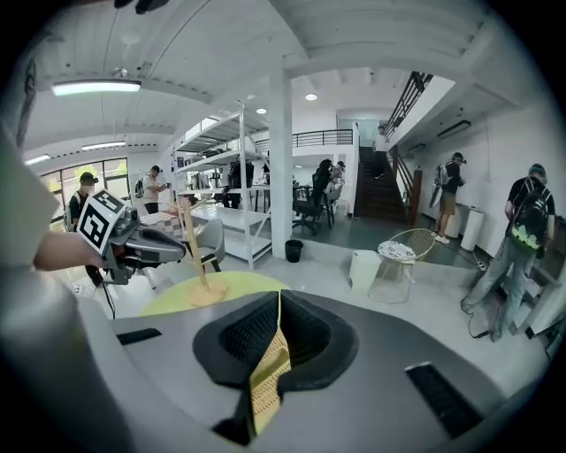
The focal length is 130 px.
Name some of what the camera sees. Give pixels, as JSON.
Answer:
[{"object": "lid", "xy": [270, 372]}]

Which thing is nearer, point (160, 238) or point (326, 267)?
point (160, 238)

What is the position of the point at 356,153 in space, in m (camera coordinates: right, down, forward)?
(1.730, -1.591, 2.599)

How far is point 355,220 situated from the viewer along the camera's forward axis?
2.731 meters

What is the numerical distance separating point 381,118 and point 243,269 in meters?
8.318

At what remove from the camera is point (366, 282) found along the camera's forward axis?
122.9 cm

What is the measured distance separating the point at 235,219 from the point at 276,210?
57.9cm

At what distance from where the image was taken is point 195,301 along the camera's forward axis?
1.253ft

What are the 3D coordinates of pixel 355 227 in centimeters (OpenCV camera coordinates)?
(138.3, 8.2, 230.0)

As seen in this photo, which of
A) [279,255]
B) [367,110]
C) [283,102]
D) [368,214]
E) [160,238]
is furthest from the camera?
[367,110]

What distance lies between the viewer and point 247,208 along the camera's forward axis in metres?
1.451

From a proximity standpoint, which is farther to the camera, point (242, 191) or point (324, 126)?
point (324, 126)

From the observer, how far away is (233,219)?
179.2cm

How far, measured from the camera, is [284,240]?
1851 millimetres

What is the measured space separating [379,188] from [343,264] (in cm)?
310.6

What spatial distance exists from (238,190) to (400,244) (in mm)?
1909

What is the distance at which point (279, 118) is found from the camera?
4.522 feet

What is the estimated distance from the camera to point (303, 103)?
495.9 cm
